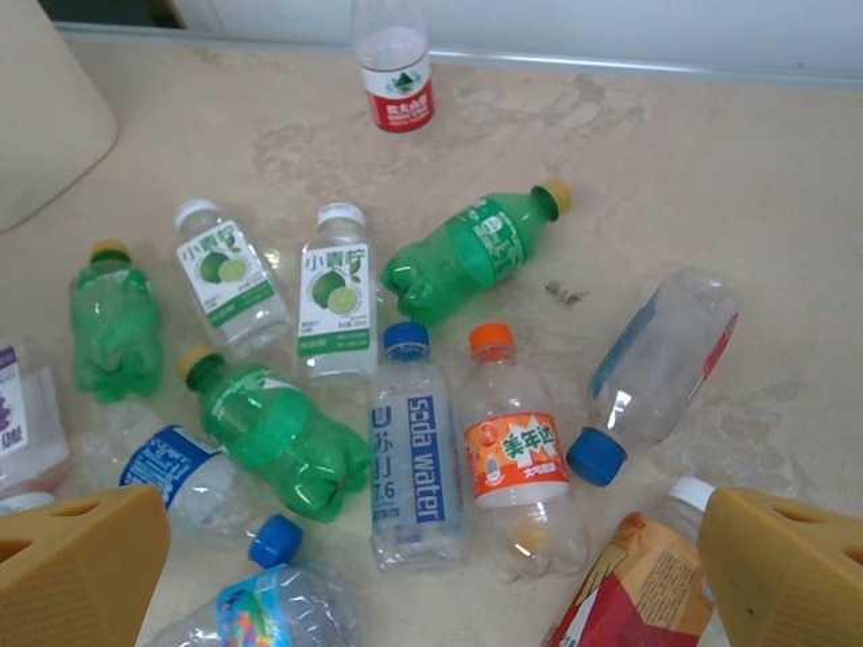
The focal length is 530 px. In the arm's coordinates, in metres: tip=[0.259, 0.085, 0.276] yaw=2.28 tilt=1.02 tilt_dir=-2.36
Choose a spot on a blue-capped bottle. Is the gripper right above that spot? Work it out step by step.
Blue-capped bottle: at (418, 508)
Spot straight below the gripper: (480, 603)
Offset right in the image ≈ -0.031 m
Offset up in the image ≈ 0.044 m
Image right, in the arm's axes = (cos(yaw), sin(yaw)) = (cos(2.28), sin(2.28)) = (-0.651, 0.759)
Image up, in the arm's axes = (-sin(yaw), cos(yaw)) = (-0.759, -0.651)
Move = offset right × image right + offset up × image up = -0.031 × (-0.651, 0.759) + 0.044 × (-0.759, -0.651) = (-0.013, -0.052) m
New position = tip + move = (0.259, 0.085) + (-0.013, -0.052) = (0.246, 0.033) m
Distance to move = √((-0.013)² + (-0.052)²) = 0.054 m
Lined up (within 0.02 m)? 0.054 ≥ 0.02, so no
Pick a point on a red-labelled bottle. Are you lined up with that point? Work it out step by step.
Red-labelled bottle: at (391, 41)
Spot straight below the gripper: (480, 603)
Offset right in the image ≈ -0.052 m
Offset up in the image ≈ 0.399 m
Image right, in the arm's axes = (cos(yaw), sin(yaw)) = (cos(2.28), sin(2.28)) = (-0.651, 0.759)
Image up, in the arm's axes = (-sin(yaw), cos(yaw)) = (-0.759, -0.651)
Move = offset right × image right + offset up × image up = -0.052 × (-0.651, 0.759) + 0.399 × (-0.759, -0.651) = (-0.269, -0.299) m
New position = tip + move = (0.259, 0.085) + (-0.269, -0.299) = (-0.010, -0.214) m
Distance to move = √((-0.269)² + (-0.299)²) = 0.402 m
Lined up (within 0.02 m)? 0.402 ≥ 0.02, so no
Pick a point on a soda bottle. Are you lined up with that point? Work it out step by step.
Soda bottle: at (487, 241)
Spot straight below the gripper: (480, 603)
Offset right in the image ≈ 0.016 m
Offset up in the image ≈ 0.226 m
Image right, in the arm's axes = (cos(yaw), sin(yaw)) = (cos(2.28), sin(2.28)) = (-0.651, 0.759)
Image up, in the arm's axes = (-sin(yaw), cos(yaw)) = (-0.759, -0.651)
Move = offset right × image right + offset up × image up = 0.016 × (-0.651, 0.759) + 0.226 × (-0.759, -0.651) = (-0.182, -0.135) m
New position = tip + move = (0.259, 0.085) + (-0.182, -0.135) = (0.077, -0.050) m
Distance to move = √((-0.182)² + (-0.135)²) = 0.227 m
Lined up (within 0.02 m)? 0.227 ≥ 0.02, so no
